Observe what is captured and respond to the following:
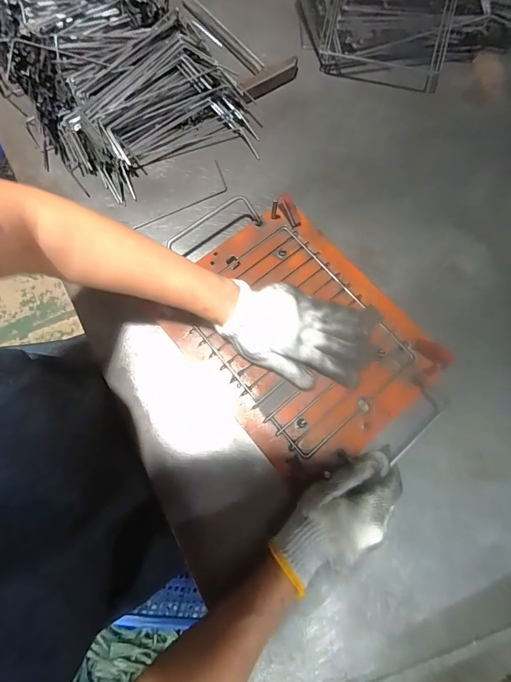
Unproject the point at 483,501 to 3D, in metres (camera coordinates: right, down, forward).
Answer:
(0.256, 0.181, 0.376)

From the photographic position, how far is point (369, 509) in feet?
1.01

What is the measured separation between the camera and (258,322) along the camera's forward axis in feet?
1.24

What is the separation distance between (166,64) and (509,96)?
56.5 cm

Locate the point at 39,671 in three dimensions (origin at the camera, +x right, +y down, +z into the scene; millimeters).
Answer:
(-127, 194, 196)

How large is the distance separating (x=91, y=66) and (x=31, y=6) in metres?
0.16

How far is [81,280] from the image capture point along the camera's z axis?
0.32 metres

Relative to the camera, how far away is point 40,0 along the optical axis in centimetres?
51.7

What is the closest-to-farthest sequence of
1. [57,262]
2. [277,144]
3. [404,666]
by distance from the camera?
[57,262]
[404,666]
[277,144]

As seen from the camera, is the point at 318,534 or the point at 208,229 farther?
the point at 208,229

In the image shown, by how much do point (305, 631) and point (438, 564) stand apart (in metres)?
0.16

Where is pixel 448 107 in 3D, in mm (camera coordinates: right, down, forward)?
(311, -377, 539)

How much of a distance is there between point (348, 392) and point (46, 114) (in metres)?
0.56

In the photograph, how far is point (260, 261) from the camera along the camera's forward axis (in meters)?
0.45

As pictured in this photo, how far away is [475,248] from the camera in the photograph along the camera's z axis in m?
0.47

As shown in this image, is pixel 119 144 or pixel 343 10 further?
pixel 343 10

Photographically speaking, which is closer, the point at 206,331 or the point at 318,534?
the point at 318,534

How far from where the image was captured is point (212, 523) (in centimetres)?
36.8

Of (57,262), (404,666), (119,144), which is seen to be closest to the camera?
(57,262)

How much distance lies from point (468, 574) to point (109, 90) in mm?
757

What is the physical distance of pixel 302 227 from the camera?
0.46 meters

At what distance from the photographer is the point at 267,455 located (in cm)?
37.8

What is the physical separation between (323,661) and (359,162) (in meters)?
0.62
